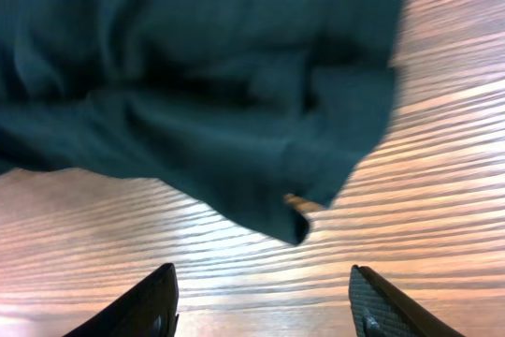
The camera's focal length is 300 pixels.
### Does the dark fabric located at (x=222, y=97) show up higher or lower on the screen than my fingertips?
higher

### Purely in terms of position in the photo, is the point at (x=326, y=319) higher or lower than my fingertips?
lower

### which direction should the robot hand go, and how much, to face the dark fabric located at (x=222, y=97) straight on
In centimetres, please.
left by 2.7 cm, up by 3.6 cm

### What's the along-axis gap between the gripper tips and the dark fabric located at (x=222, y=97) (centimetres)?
9.8 cm

